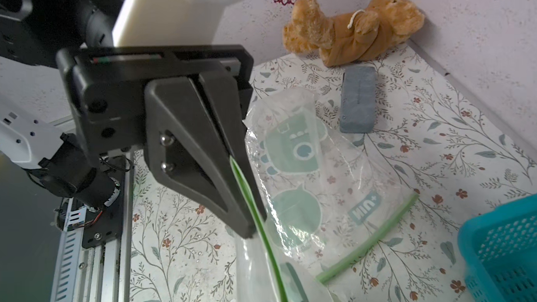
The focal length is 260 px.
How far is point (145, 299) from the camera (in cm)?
41.6
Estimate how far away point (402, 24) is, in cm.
56.3
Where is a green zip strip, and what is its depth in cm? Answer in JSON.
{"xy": [342, 267], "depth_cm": 39.7}
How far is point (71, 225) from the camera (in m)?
0.509
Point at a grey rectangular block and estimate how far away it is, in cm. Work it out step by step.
Pixel: (359, 77)
Edges: (341, 98), (375, 100)
Size in pixels = √((375 − 341)² + (100 − 98)²) = 34 px
Real size ≈ 6.7 cm
Depth = focal length × real size / size in pixels = 260 × 6.7 / 34 = 51.2 cm
